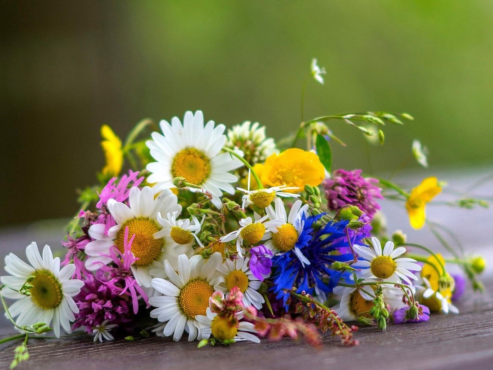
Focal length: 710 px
How far do you reckon the blue cornflower at [315, 259] is from the flower head at [192, 156]? Report lengths in inches. A rough figure will do.
=> 3 inches
From where this photo was taken, how far away is the blue cornflower? Report lengths in inches. A rough figure will do.
=> 12 inches
Guess how far the yellow buttercup flower at [293, 169] is from the lens. Report lengths in inches. A rough figure will do.
=> 13 inches
